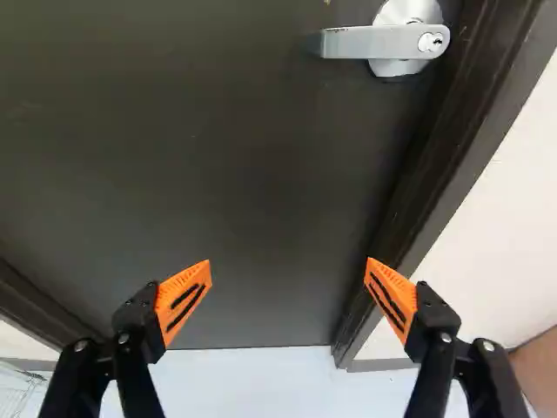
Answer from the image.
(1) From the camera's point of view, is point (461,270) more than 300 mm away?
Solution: Yes
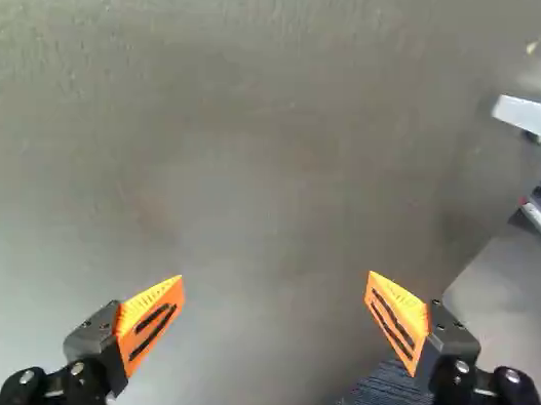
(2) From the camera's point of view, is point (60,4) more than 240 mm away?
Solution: No
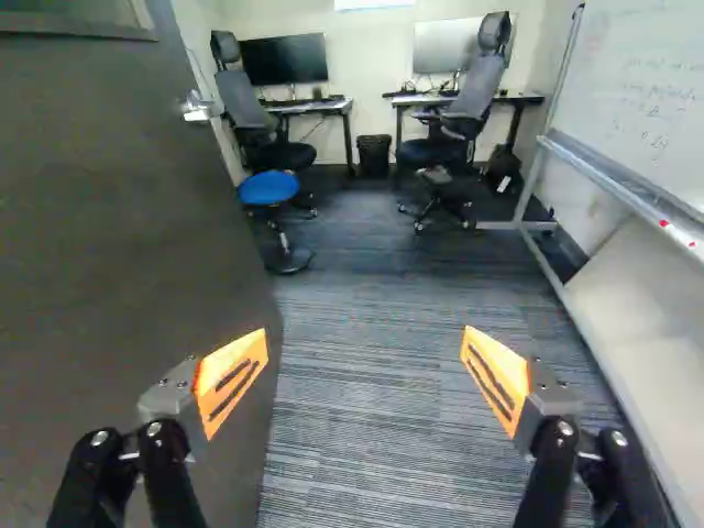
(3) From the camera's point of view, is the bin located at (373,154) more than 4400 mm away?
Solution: No
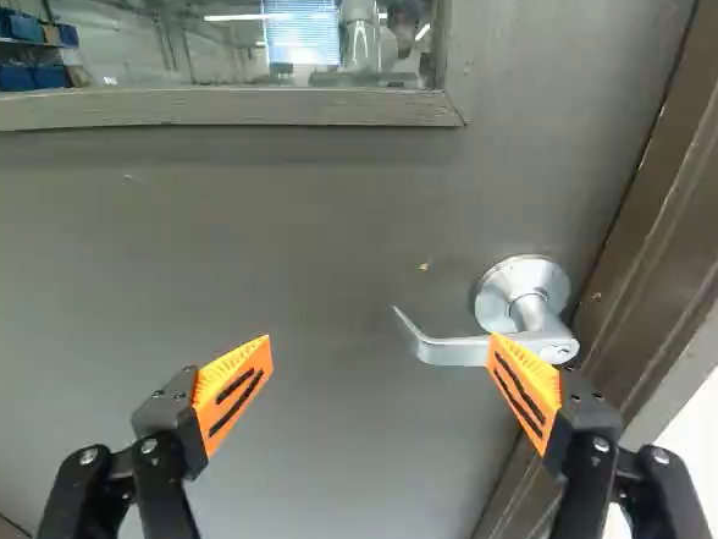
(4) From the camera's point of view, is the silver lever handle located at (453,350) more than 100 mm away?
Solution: Yes
